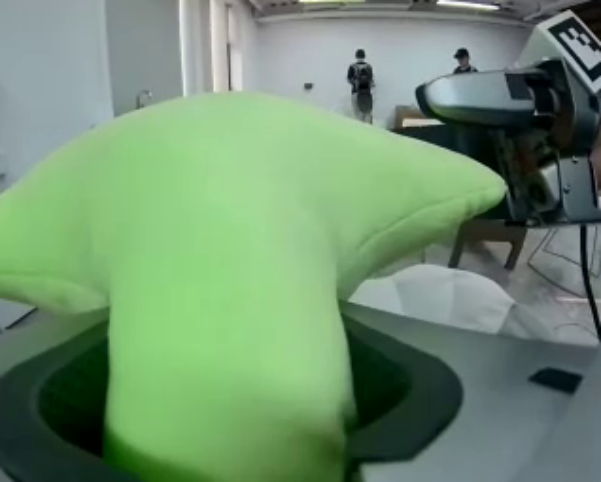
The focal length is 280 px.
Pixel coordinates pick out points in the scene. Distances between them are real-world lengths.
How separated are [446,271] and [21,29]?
2.325 m

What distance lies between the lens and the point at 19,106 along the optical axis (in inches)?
34.52

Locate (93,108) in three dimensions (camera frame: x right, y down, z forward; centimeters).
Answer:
(-135.6, -83.4, 140.6)

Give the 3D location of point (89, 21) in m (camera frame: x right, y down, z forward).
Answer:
(-1.322, -1.388, 1.131)

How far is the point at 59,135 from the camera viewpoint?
119.4 cm

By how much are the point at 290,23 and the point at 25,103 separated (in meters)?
4.695

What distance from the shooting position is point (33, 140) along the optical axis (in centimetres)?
102.4

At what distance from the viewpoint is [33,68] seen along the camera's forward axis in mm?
876

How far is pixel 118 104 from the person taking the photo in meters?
1.748

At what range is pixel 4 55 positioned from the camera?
686 millimetres

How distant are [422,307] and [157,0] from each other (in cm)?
322.1

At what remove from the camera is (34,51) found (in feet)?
2.775

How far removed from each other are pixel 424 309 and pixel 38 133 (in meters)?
2.026

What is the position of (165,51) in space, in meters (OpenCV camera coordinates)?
(-1.323, -1.912, 2.235)

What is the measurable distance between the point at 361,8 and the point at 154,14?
371.8 cm

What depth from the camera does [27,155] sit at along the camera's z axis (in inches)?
39.98

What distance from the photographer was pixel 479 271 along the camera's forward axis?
5.738ft
